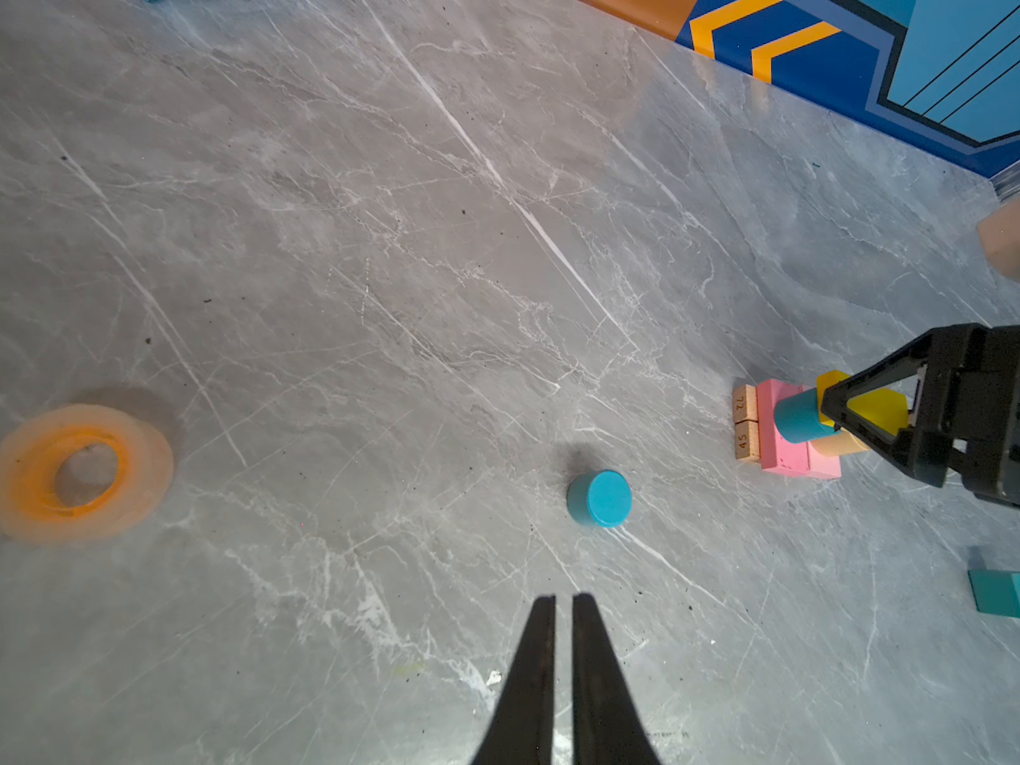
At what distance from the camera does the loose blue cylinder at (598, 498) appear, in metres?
about 0.235m
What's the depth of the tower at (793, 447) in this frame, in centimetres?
about 29.4cm
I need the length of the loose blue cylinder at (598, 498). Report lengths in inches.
about 1.5in
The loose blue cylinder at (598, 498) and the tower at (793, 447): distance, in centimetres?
about 15.2cm
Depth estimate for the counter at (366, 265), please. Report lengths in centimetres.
about 25.7cm
